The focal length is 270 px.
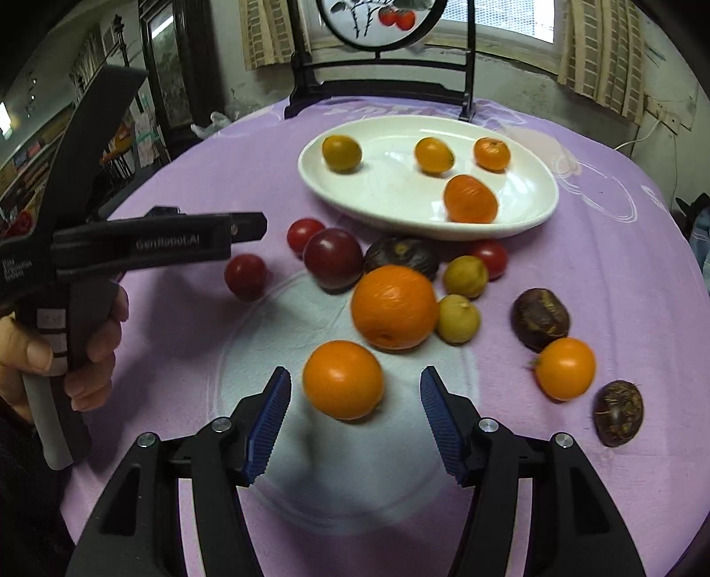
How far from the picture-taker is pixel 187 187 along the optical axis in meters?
0.31

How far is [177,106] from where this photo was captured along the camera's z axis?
1040mm

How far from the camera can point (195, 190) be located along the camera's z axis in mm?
296

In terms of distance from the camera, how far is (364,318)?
0.13m

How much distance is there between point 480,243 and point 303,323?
0.13 meters

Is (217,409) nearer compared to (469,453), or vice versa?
(469,453)

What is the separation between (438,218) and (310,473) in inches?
7.80

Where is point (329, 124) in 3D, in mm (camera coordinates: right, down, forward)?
(-44, -281, 366)

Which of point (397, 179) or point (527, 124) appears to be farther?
point (527, 124)

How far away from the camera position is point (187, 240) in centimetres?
9.3

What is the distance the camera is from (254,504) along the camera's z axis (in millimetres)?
104

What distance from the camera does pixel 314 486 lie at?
11.1 centimetres

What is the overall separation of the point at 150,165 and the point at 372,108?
5.889 feet

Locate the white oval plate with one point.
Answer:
[524, 213]

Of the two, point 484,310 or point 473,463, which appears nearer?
point 473,463

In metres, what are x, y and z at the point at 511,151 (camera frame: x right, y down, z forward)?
(0.181, -0.177, 0.247)

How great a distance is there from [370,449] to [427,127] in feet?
1.19

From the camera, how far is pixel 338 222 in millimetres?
220
